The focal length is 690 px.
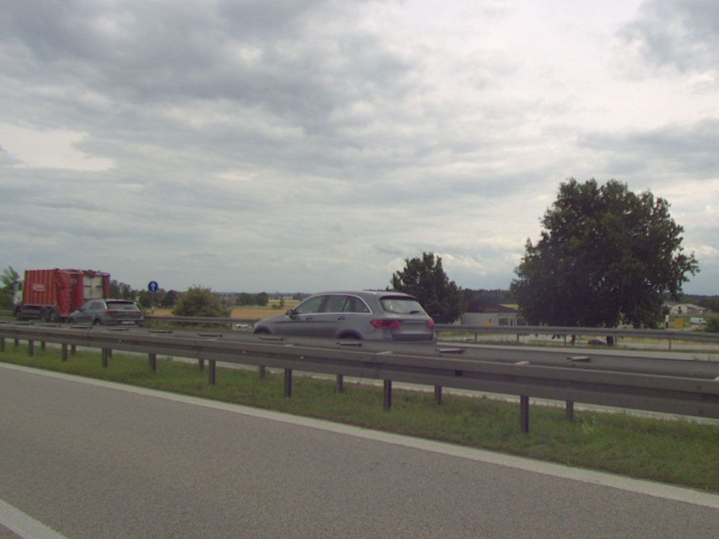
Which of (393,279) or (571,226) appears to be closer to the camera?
(571,226)

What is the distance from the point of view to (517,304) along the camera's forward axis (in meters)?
40.2

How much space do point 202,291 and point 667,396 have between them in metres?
74.6

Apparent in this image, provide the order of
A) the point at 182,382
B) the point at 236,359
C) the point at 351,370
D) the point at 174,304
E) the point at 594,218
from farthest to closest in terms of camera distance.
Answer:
the point at 174,304
the point at 594,218
the point at 182,382
the point at 236,359
the point at 351,370

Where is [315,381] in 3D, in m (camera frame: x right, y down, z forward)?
(-0.72, 1.88, 11.95)

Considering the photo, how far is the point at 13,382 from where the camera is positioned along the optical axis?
1251 centimetres

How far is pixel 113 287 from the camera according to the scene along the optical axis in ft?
144

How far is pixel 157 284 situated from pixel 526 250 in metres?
24.6

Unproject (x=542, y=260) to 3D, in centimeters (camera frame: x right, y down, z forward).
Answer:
(1113, -54, 4067)

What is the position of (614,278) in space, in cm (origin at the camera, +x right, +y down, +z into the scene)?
(1370, 46, 3558)

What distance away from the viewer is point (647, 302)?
38.1 meters

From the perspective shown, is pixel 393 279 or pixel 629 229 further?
pixel 393 279

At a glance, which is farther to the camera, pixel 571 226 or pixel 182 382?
pixel 571 226

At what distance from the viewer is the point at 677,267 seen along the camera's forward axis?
3884 cm

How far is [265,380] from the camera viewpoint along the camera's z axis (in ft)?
39.4

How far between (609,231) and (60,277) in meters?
32.9

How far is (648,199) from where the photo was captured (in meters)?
39.5

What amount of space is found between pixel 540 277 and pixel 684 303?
9.38 metres

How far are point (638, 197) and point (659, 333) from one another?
1700 cm

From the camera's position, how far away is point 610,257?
36.5 meters

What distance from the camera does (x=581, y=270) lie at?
3762cm

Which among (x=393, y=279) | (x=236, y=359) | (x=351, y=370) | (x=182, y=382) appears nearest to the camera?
(x=351, y=370)

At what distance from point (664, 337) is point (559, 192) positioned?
17.3m
